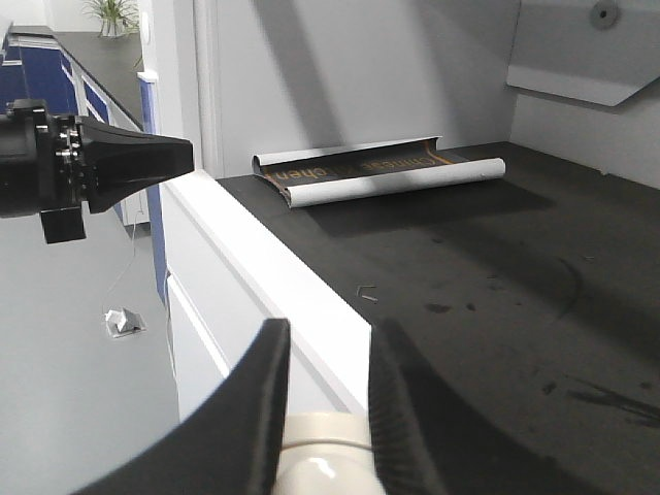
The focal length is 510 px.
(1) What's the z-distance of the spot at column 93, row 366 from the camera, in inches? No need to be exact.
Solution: Roughly 62 in.
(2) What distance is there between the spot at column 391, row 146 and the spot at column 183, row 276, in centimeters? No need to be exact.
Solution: approx 47 cm
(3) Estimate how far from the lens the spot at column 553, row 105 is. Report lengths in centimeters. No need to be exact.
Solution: 109 cm from the camera.
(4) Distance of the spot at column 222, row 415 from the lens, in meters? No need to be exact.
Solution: The depth is 0.08 m.
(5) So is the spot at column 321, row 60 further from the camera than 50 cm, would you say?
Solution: yep
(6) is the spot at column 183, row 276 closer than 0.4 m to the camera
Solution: nope
